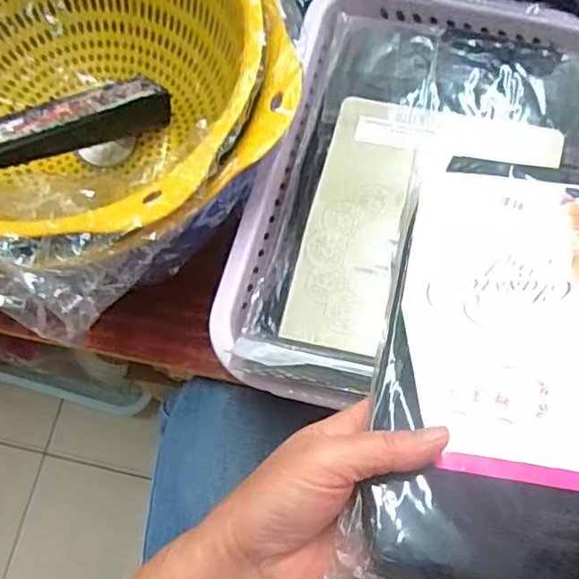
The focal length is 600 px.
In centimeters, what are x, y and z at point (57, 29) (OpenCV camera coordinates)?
(-16.6, -18.2, 52.0)

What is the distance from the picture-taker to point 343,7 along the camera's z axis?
18.89 inches

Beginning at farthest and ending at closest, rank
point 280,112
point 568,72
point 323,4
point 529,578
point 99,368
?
point 99,368, point 323,4, point 568,72, point 280,112, point 529,578

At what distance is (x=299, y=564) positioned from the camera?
9.84 inches

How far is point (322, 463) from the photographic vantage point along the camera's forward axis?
0.242 metres

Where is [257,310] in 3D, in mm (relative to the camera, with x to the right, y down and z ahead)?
(-19, 16, 391)

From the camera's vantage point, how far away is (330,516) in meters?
0.246

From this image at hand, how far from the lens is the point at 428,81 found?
17.25 inches

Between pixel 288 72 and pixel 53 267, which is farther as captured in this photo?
pixel 288 72

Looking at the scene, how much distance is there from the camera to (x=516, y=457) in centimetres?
25.9

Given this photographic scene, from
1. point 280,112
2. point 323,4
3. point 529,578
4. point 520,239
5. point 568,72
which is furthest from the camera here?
point 323,4

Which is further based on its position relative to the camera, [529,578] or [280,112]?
[280,112]

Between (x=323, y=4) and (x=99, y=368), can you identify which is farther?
(x=99, y=368)

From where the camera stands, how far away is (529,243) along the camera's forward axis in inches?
12.94

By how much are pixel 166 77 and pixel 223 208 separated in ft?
0.566

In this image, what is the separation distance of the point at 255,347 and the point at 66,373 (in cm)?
64.2

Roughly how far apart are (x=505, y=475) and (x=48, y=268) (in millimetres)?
258

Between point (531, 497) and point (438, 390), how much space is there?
6.8 centimetres

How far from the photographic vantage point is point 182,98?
0.499m

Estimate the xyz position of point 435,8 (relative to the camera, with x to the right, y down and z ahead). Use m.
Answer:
(0.107, -0.193, 0.471)

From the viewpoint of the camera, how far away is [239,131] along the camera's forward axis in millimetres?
373

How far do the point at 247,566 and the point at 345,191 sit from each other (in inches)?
9.81

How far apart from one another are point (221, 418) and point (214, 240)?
0.430 feet
